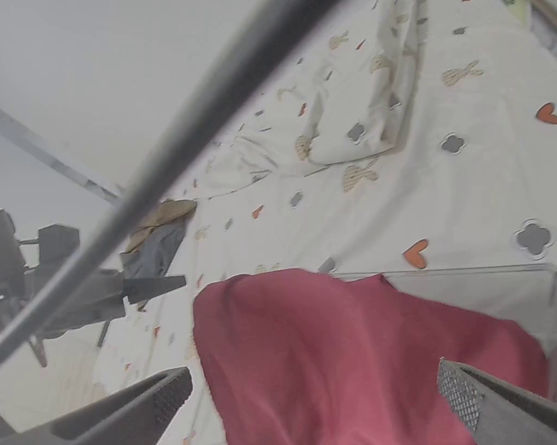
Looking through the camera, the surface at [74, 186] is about 334 centimetres away.
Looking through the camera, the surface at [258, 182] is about 80 centimetres away.
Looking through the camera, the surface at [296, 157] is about 59 centimetres away.
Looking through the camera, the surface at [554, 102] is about 25 centimetres away.
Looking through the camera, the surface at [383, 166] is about 44 centimetres away.
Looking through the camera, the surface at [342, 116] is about 51 centimetres away.
